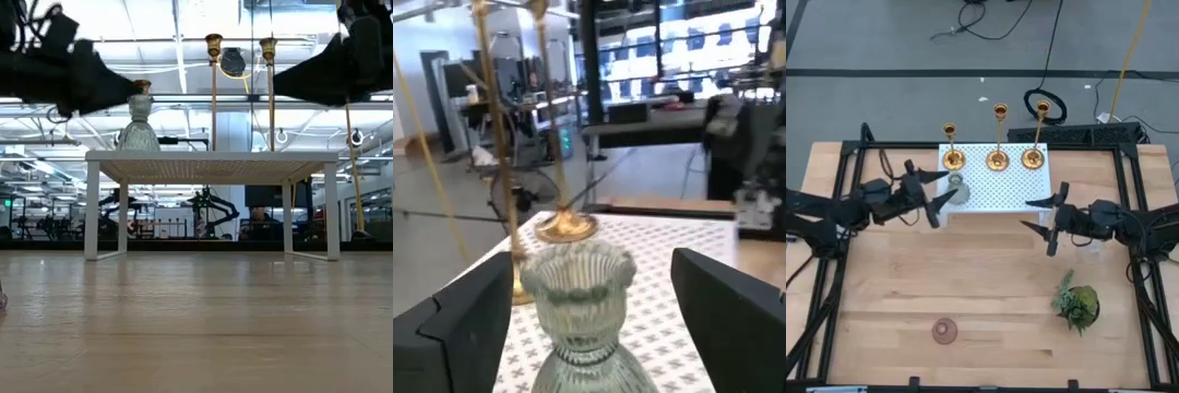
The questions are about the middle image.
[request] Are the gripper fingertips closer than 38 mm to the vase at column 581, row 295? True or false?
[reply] True
